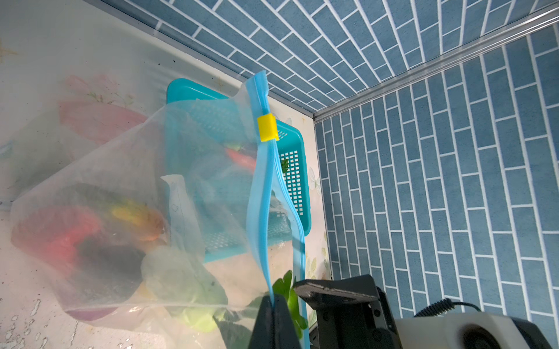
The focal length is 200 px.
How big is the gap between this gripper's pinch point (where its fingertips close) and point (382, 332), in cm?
12.1

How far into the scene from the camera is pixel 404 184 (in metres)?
0.678

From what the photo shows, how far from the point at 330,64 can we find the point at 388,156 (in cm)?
36.7

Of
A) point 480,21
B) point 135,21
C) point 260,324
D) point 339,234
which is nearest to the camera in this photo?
point 260,324

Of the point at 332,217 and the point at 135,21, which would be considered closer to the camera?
the point at 135,21

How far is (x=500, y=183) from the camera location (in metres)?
0.532

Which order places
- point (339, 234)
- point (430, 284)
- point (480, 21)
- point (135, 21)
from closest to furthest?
point (135, 21) < point (480, 21) < point (430, 284) < point (339, 234)

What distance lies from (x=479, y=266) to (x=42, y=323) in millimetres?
942

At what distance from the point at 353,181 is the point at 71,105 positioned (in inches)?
31.83

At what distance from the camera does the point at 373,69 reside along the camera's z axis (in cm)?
61.5

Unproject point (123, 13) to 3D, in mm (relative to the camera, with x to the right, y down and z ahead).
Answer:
(-265, -297, 351)

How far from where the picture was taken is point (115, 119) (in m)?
0.320

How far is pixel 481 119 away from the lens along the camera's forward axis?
0.552m

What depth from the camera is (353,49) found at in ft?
1.694

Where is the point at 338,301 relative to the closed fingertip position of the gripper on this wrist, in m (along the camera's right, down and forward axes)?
(0.058, 0.037, 0.073)

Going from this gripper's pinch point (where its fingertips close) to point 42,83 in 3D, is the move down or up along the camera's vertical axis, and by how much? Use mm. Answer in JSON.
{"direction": "up", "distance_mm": 189}

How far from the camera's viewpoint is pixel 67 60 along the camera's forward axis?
0.942 ft

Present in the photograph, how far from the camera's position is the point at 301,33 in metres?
0.445

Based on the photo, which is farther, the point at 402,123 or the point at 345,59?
the point at 402,123

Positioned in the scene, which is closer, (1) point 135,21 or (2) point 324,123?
(1) point 135,21

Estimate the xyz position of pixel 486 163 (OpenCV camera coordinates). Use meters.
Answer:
(0.602, -0.072, 0.548)

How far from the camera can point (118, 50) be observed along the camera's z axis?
335 millimetres

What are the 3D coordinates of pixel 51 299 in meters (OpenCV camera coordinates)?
(-0.280, 0.129, 0.248)

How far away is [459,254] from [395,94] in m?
0.522

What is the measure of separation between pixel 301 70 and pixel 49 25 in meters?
0.511

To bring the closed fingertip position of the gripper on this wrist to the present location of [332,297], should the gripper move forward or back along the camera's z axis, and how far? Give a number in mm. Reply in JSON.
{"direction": "forward", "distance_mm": 72}

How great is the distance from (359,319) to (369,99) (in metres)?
0.766
